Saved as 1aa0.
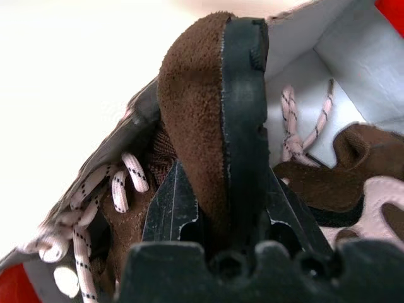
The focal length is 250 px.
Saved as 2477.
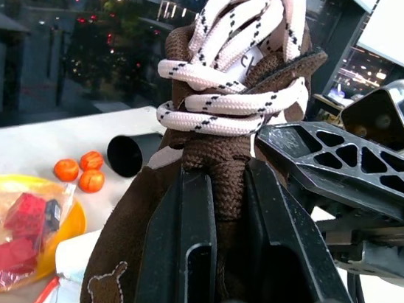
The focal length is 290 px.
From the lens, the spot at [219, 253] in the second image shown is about 75 millimetres away.
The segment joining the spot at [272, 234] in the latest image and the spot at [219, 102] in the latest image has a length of 42 millimetres.
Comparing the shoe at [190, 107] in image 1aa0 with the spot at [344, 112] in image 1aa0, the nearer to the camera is the shoe at [190, 107] in image 1aa0.
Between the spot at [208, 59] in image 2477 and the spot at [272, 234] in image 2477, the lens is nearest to the spot at [272, 234] in image 2477.
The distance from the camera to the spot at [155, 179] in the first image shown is 113 millimetres.
